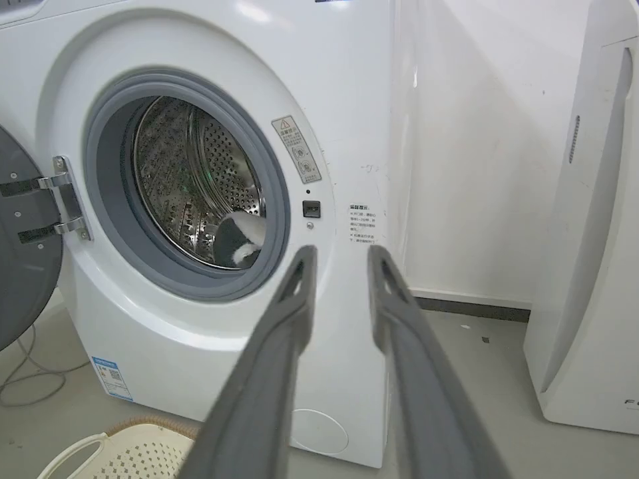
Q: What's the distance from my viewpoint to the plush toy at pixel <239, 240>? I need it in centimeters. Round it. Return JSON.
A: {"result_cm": 67}
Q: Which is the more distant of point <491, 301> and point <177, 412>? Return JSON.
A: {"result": "point <491, 301>"}
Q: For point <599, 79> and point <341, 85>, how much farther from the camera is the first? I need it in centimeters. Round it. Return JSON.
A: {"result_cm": 11}
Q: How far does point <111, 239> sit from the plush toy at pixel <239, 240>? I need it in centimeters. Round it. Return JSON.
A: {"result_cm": 22}
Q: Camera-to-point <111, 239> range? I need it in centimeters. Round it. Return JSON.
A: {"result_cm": 55}
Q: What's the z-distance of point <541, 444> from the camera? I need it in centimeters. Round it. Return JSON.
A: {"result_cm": 59}
